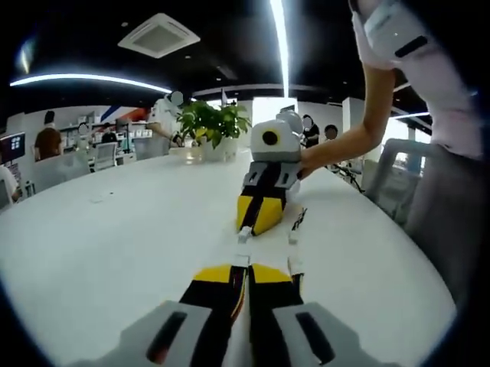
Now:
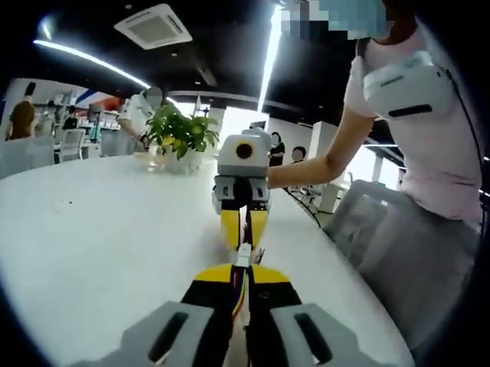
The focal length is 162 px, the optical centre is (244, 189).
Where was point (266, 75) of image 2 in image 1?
[284, 59]
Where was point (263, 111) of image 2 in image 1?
[290, 96]
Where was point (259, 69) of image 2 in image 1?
[276, 55]
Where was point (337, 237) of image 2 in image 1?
[379, 199]
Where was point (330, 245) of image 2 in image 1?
[373, 207]
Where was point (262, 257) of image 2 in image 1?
[306, 217]
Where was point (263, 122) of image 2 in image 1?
[292, 106]
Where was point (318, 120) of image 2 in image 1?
[345, 97]
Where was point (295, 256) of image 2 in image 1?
[339, 216]
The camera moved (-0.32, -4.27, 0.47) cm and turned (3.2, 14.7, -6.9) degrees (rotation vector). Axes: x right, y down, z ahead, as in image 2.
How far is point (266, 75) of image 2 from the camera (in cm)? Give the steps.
Same point in image 1: (284, 59)
Lens distortion: too large to triangulate
Depth ~ 257.3 cm
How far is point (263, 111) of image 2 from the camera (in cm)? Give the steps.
Same point in image 1: (290, 96)
Lens distortion: too large to triangulate
Depth ~ 535.1 cm
